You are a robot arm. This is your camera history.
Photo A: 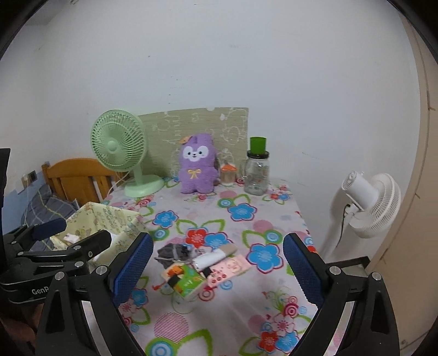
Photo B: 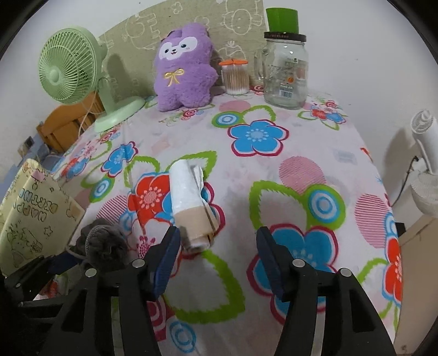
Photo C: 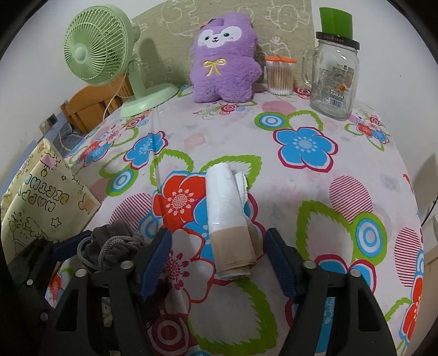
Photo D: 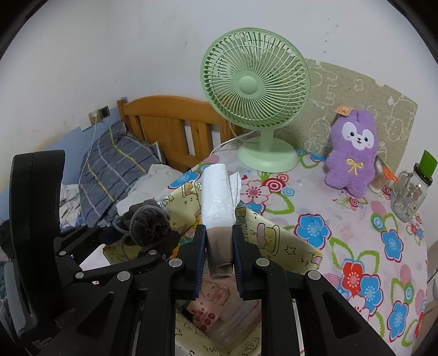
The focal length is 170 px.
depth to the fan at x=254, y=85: 25 centimetres
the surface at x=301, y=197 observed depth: 33 centimetres
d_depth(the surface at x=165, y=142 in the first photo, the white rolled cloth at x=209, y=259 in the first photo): 35 centimetres
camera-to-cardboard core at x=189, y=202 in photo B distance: 14 centimetres
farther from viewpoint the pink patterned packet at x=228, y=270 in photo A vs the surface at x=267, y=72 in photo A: The surface at x=267, y=72 in photo A
